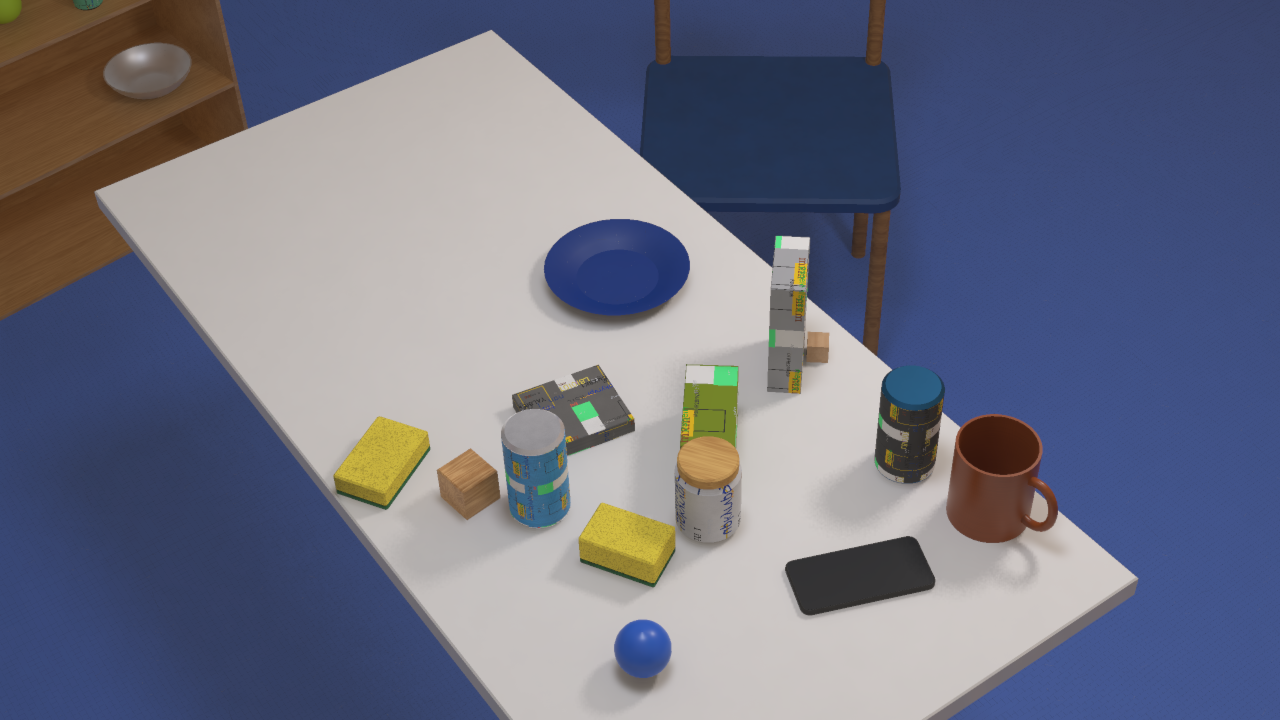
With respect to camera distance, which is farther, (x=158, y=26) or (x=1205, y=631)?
(x=158, y=26)

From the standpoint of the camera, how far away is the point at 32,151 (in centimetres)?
341.1

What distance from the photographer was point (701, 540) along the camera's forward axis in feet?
6.116

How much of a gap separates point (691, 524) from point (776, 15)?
251.1 centimetres

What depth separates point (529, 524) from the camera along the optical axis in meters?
1.886

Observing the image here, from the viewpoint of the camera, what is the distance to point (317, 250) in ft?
7.313

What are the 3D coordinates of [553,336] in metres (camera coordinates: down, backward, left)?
(-0.028, -2.105, 0.102)

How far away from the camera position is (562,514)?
1890 mm

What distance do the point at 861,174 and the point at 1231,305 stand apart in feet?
2.924

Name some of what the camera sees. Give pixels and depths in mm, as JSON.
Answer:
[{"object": "can", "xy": [536, 468], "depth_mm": 1822}, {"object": "plate", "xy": [617, 267], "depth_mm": 2184}]

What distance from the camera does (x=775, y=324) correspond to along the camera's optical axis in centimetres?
195.5

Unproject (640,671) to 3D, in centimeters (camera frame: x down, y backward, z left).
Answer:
(30.1, -172.1, 0.0)

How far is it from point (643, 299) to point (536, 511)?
0.373m

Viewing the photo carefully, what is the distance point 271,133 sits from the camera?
240.6 centimetres

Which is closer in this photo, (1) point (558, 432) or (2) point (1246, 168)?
(1) point (558, 432)

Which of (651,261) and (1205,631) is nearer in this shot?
(651,261)

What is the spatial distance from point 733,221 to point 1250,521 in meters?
1.178

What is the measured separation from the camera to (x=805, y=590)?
1814 millimetres
